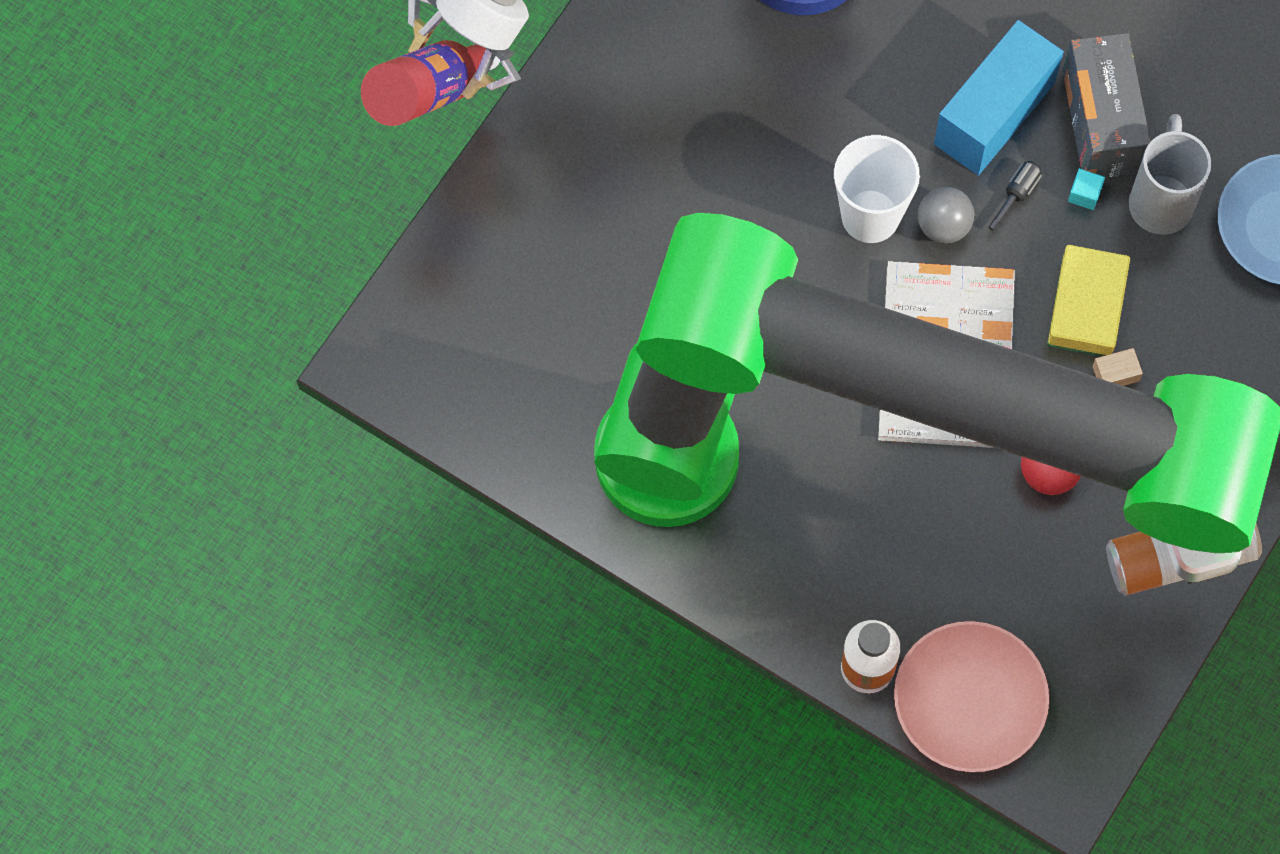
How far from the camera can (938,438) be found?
302.0 cm

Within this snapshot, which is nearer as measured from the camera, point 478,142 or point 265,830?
point 478,142

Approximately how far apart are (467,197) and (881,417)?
482mm

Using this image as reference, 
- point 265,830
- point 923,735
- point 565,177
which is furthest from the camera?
point 265,830

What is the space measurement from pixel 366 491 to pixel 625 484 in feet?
3.078

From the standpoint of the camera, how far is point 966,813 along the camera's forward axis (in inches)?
145.08

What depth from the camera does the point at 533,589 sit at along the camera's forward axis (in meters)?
3.783

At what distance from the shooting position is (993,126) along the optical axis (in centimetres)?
306.4

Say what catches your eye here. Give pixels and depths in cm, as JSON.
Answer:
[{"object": "cup", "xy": [875, 186], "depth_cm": 311.0}]

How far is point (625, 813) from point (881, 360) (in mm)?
1274

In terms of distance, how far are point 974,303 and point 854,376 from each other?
54.0 centimetres

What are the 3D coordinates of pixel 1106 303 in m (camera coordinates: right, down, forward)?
(0.464, -0.123, 3.044)

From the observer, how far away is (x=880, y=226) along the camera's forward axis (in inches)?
119.97

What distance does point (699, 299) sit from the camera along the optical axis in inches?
99.91

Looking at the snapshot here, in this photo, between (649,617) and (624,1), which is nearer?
(624,1)

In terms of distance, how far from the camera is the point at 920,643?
9.632 feet

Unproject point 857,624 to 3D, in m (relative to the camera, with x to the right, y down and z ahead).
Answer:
(0.206, 0.187, 2.897)

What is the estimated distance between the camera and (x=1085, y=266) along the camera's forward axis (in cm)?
305.7
